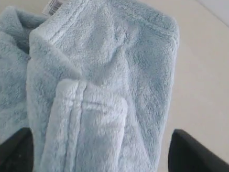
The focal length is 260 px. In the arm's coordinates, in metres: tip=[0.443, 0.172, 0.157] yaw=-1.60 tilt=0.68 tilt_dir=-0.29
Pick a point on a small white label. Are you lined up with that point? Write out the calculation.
Small white label: at (52, 4)
Going straight down, the gripper lands at: (82, 150)
Gap right in the image: about -0.029 m
Gap up in the image: about 0.175 m
Image right, in the arm's axes = (cos(yaw), sin(yaw)) = (cos(-1.60), sin(-1.60)) = (-0.029, -1.000)
Image up, in the arm's axes = (-sin(yaw), cos(yaw)) = (1.000, -0.029)
Move = gap right * image right + gap up * image up = -0.029 * (-0.029, -1.000) + 0.175 * (1.000, -0.029) = (0.176, 0.024) m
Goal = tip + move = (0.443, 0.172) + (0.176, 0.024) = (0.619, 0.196) m
Distance to move = sqrt(0.176^2 + 0.024^2) = 0.178 m
Lined up (within 0.02 m)? 0.178 >= 0.02, so no
